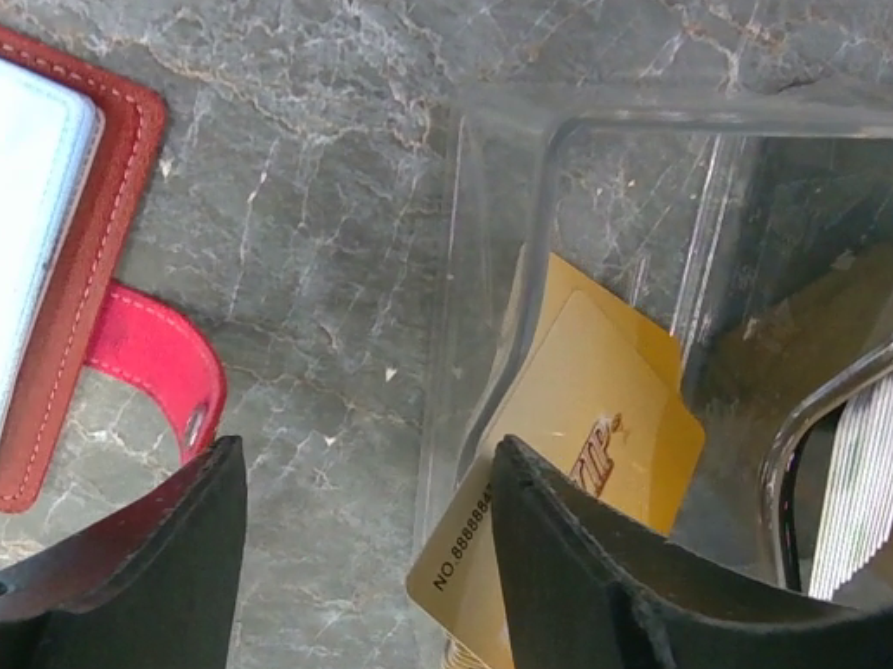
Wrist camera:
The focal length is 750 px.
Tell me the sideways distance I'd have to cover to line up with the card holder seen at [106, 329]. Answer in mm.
left 59
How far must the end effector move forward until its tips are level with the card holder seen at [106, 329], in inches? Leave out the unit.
1.2
